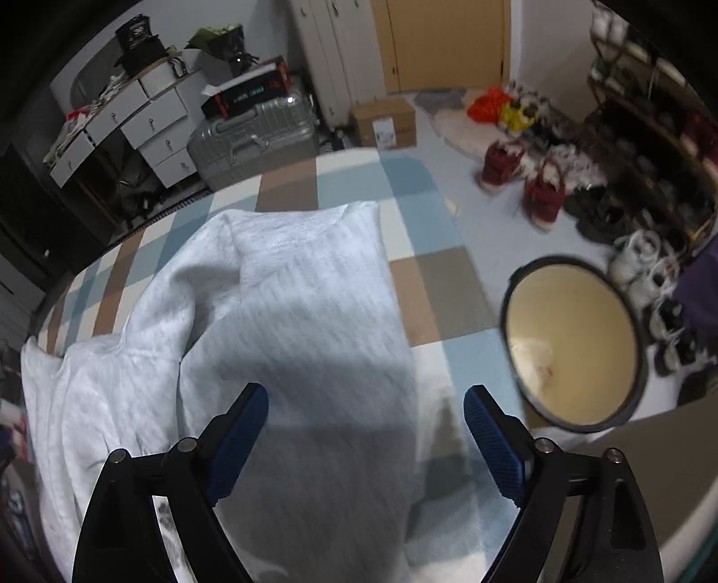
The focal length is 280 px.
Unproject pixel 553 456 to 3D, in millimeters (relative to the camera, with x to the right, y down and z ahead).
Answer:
(53, 42, 55)

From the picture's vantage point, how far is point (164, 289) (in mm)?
126

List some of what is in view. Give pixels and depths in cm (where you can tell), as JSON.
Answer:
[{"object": "silver suitcase", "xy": [251, 135], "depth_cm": 72.8}, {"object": "round tan stool", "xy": [572, 345]}, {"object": "cardboard box", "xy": [386, 121], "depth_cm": 80.7}, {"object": "shoe rack", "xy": [664, 135]}]

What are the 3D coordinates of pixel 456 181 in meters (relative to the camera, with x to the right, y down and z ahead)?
(0.292, -0.398, 0.769)

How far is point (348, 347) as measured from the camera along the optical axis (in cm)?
11.8

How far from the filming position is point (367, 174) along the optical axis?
0.223 metres

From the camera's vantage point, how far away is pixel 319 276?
0.127 metres

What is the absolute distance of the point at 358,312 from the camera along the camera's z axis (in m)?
0.121

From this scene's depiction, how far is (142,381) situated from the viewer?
0.111 metres

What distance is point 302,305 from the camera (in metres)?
0.123

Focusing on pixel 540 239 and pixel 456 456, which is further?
pixel 540 239

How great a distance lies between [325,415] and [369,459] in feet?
0.092

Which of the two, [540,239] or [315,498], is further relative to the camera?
[540,239]

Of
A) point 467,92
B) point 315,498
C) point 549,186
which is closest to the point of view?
point 315,498

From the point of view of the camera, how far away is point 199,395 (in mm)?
122

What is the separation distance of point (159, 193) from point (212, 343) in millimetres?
1471

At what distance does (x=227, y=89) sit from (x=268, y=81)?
0.132 meters
